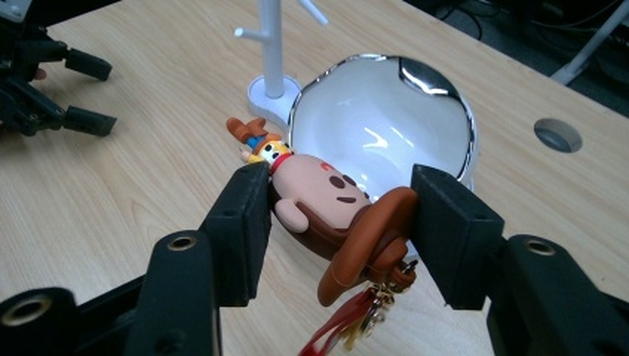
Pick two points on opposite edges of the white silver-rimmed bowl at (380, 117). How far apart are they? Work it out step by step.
Physical size ≈ 12.5 cm
Edge pixels: (290, 127), (475, 127)
Size in pixels = 475 - 290 = 185 px
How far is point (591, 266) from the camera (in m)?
0.267
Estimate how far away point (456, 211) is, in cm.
7.6
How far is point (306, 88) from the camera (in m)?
0.244
